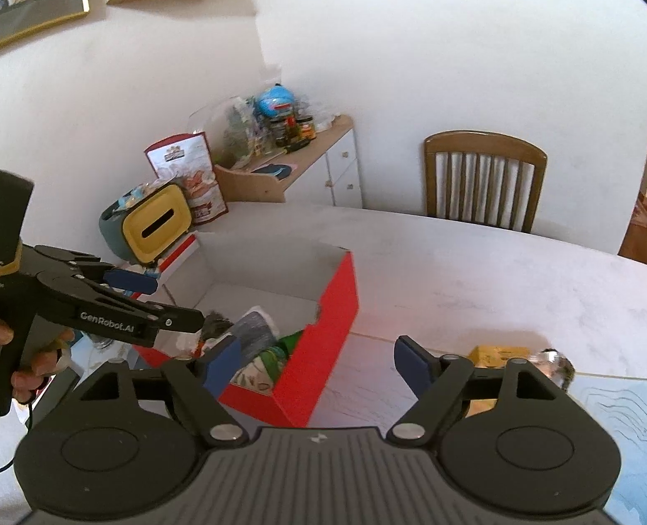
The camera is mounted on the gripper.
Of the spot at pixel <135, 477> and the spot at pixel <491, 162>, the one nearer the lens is the spot at pixel <135, 477>.
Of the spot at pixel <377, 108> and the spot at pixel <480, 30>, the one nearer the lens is the spot at pixel <480, 30>.
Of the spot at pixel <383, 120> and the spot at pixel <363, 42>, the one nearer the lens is the spot at pixel <363, 42>.
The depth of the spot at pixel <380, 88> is 102.4 cm.
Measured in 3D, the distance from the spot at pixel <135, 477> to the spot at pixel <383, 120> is 124.6 cm.
